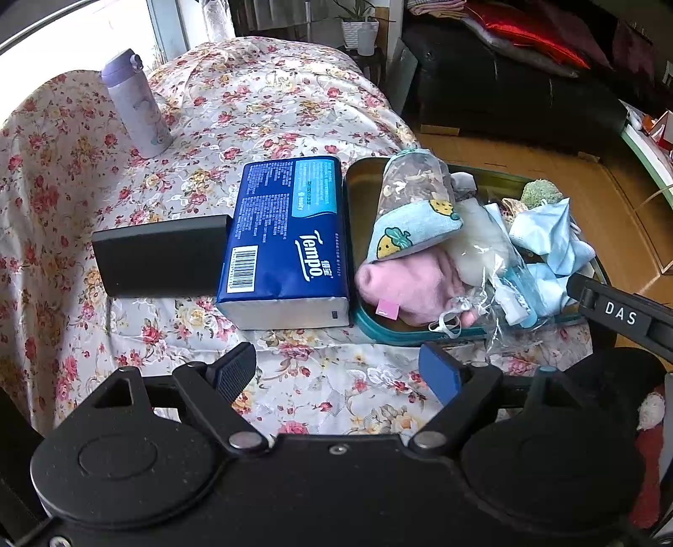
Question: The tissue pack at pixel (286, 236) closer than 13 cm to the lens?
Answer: No

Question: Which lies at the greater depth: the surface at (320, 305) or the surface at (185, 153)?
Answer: The surface at (185, 153)

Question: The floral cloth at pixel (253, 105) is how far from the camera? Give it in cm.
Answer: Around 45.9 cm

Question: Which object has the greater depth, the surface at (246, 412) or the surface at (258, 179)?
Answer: The surface at (258, 179)

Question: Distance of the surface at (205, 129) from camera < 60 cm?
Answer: Yes

